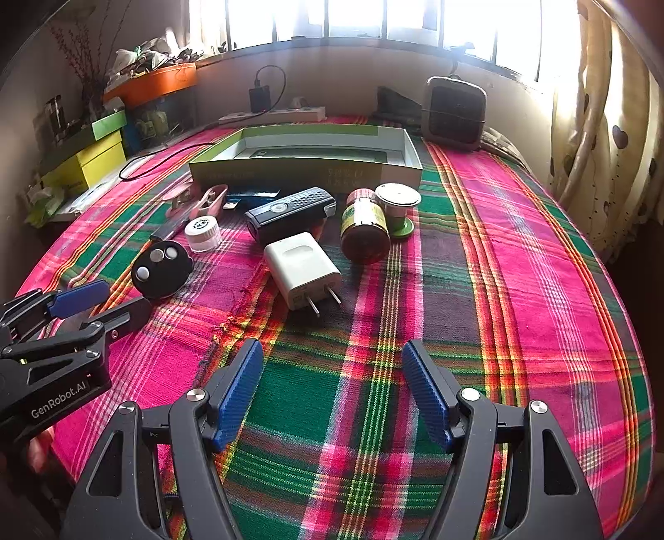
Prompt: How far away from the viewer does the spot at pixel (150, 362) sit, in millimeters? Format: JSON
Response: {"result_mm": 114}

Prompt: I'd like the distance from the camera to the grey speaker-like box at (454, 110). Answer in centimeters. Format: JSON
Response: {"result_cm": 33.1}

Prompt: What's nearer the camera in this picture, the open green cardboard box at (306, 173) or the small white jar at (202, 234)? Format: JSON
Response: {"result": "small white jar"}

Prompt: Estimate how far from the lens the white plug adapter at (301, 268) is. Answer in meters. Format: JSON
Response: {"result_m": 0.137}

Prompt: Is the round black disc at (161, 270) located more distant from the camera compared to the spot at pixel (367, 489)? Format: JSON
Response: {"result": true}

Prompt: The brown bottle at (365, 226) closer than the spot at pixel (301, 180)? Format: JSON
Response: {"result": true}

